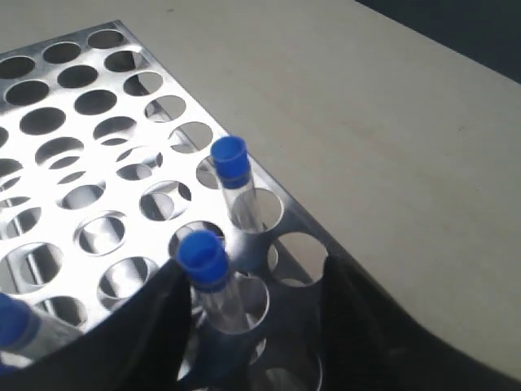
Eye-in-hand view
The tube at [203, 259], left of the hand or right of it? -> My answer: left.
